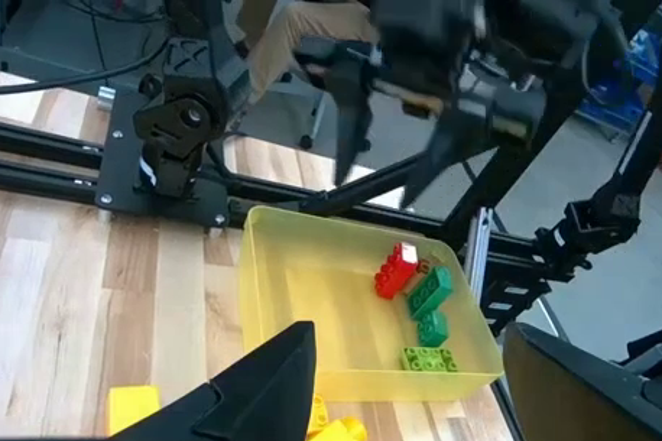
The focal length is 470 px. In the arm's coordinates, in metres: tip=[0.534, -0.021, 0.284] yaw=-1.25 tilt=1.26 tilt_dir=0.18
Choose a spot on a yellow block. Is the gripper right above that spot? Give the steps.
Yellow block: pixel (133, 402)
Spot straight below the gripper: below the picture
Error right in the picture ≈ -0.084 m
Error up in the picture ≈ 0.115 m
Picture right, in the arm's axes = (cos(yaw), sin(yaw)) = (cos(-1.25), sin(-1.25)) = (0.315, -0.949)
Picture up, in the arm's axes = (-sin(yaw), cos(yaw)) = (0.949, 0.315)
Move = error right × picture right + error up × picture up = -0.084 × (0.315, -0.949) + 0.115 × (0.949, 0.315) = (0.083, 0.116) m
New position = tip + move = (0.534, -0.021) + (0.083, 0.116) = (0.617, 0.095) m
Distance to move = √(0.083² + 0.116²) = 0.143 m
Lined up (within 0.02 m)? 0.143 ≥ 0.02, so no
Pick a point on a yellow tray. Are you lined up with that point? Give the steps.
Yellow tray: pixel (314, 258)
Spot straight below the gripper: below the picture
Error right in the picture ≈ 0.030 m
Error up in the picture ≈ 0.354 m
Picture right, in the arm's axes = (cos(yaw), sin(yaw)) = (cos(-1.25), sin(-1.25)) = (0.315, -0.949)
Picture up, in the arm's axes = (-sin(yaw), cos(yaw)) = (0.949, 0.315)
Move = error right × picture right + error up × picture up = 0.030 × (0.315, -0.949) + 0.354 × (0.949, 0.315) = (0.345, 0.083) m
New position = tip + move = (0.534, -0.021) + (0.345, 0.083) = (0.879, 0.062) m
Distance to move = √(0.345² + 0.083²) = 0.355 m
Lined up (within 0.02 m)? 0.355 ≥ 0.02, so no
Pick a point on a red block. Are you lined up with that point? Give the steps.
Red block: pixel (393, 275)
Spot straight below the gripper: below the picture
Error right in the picture ≈ 0.117 m
Error up in the picture ≈ 0.334 m
Picture right, in the arm's axes = (cos(yaw), sin(yaw)) = (cos(-1.25), sin(-1.25)) = (0.315, -0.949)
Picture up, in the arm's axes = (-sin(yaw), cos(yaw)) = (0.949, 0.315)
Move = error right × picture right + error up × picture up = 0.117 × (0.315, -0.949) + 0.334 × (0.949, 0.315) = (0.354, -0.006) m
New position = tip + move = (0.534, -0.021) + (0.354, -0.006) = (0.888, -0.027) m
Distance to move = √(0.354² + (-0.006)²) = 0.354 m
Lined up (within 0.02 m)? 0.354 ≥ 0.02, so no
